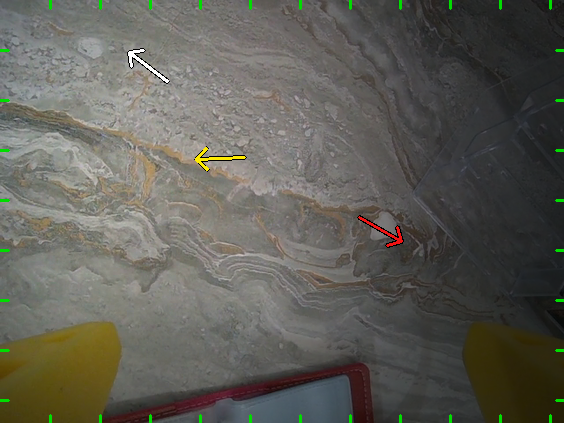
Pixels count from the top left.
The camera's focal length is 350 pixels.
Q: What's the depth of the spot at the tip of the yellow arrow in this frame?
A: 0.17 m
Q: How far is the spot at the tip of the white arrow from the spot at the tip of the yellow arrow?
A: 0.06 m
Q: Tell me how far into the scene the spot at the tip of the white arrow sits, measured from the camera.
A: 0.17 m
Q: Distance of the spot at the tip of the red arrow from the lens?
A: 0.21 m
